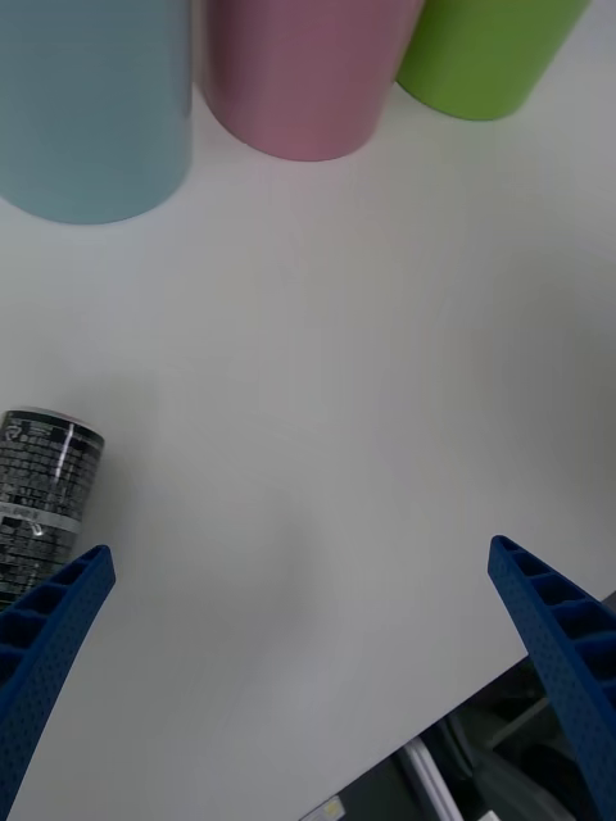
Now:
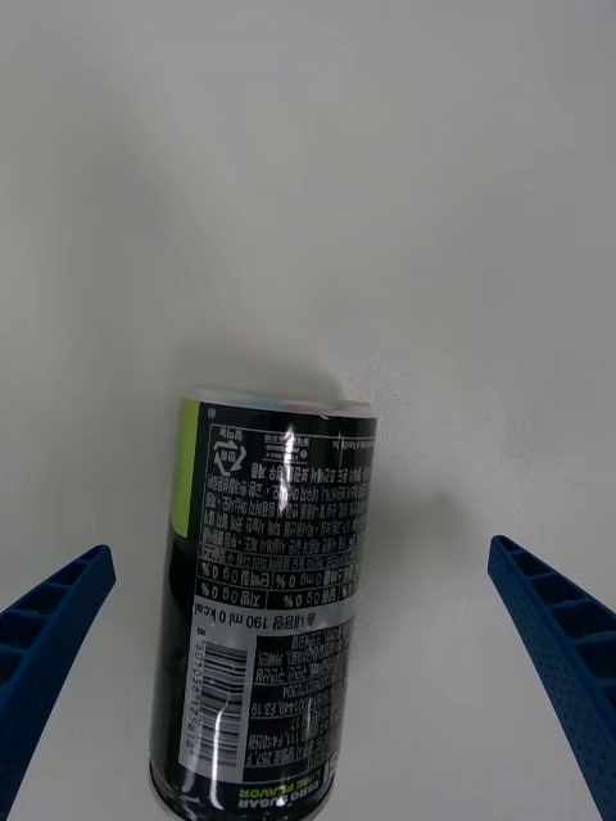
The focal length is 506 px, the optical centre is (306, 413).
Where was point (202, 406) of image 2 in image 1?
[6, 412]
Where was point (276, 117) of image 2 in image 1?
[91, 304]
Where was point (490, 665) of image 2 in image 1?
[159, 592]
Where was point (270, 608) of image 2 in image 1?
[14, 503]
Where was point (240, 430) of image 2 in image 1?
[21, 420]
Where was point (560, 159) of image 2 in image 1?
[228, 336]
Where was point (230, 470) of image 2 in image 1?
[11, 437]
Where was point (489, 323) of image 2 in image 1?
[183, 406]
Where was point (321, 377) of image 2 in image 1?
[88, 424]
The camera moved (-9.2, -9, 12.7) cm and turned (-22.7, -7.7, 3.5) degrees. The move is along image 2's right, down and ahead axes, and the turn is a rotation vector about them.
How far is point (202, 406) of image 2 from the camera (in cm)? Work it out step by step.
Match in image 1: (6, 412)
Lens distortion: small
With the camera's turn undone = (6, 412) rotated by (22.7, 7.7, -3.5) degrees = (68, 225)
Parallax in y = 225 - 406 = -181 px
Pixels from centre = 225 - 413 = -188 px
Depth = (focal length * move down - pixels from centre * move ahead) / parallax = (506 * (-9) - (-188) * 12.7) / (-181) = (-4554 - (-2387.6)) / (-181) = -2166.4 / (-181) = 12.0 cm
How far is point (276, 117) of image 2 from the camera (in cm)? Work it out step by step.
Match in image 1: (91, 304)
Lens distortion: small
With the camera's turn undone = (91, 304) rotated by (22.7, 7.7, -3.5) degrees = (124, 88)
Parallax in x = 124 - 276 = -152 px
Pixels from centre = 124 - 306 = -182 px
Depth = (focal length * move right - pixels from centre * move ahead) / parallax = (506 * (-9.2) - (-182) * 12.7) / (-152) = (-4655.2 - (-2311.4)) / (-152) = -2343.8 / (-152) = 15.4 cm
